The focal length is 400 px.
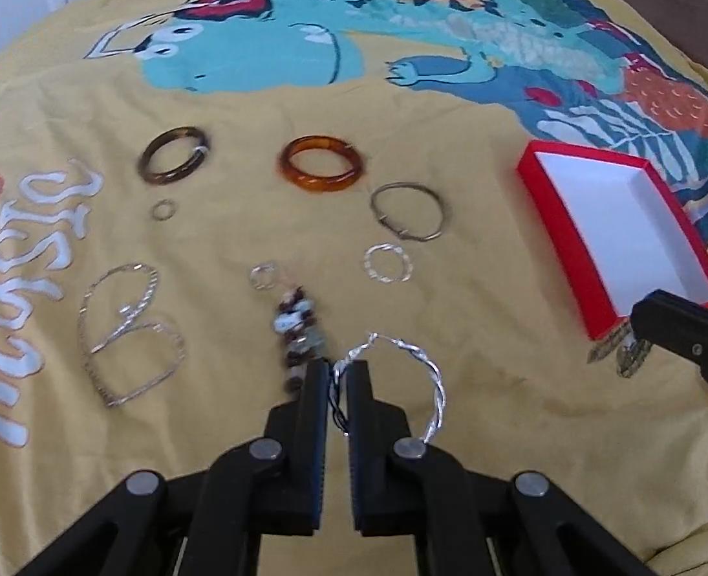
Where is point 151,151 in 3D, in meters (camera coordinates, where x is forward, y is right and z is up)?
(0.348, -0.205, 0.136)

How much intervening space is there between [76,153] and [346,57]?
373mm

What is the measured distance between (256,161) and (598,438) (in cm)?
37.0

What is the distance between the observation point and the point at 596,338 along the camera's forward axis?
279 mm

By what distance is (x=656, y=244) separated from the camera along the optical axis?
1.167 ft

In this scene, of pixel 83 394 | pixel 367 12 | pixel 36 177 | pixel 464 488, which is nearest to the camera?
pixel 464 488

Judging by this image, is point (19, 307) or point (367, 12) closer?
point (19, 307)

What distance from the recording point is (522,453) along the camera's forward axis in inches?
8.96

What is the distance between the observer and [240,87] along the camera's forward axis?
0.415 meters

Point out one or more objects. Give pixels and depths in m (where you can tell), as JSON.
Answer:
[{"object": "bed", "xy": [505, 395], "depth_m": 0.250}, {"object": "twisted hoop", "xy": [408, 382]}]

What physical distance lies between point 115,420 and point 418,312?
22.0cm

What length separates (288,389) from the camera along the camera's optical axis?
23.9 cm

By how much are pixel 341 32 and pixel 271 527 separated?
65.2cm

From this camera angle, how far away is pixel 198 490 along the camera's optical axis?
65 millimetres

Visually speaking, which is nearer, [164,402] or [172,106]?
[164,402]

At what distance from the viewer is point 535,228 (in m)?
0.339

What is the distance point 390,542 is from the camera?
19.1 centimetres

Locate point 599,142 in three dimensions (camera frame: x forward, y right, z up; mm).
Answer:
(439, 337, 192)
